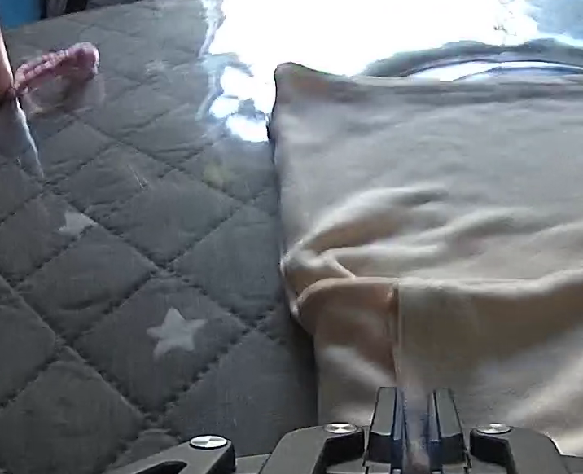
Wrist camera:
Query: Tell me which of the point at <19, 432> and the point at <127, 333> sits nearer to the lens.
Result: The closer one is the point at <19, 432>.
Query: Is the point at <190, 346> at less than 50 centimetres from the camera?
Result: Yes.
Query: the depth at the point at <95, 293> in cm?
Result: Approximately 25.5 centimetres.
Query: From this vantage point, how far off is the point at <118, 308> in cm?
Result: Somewhere near 24.7 centimetres.
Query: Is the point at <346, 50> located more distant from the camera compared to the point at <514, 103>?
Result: Yes.
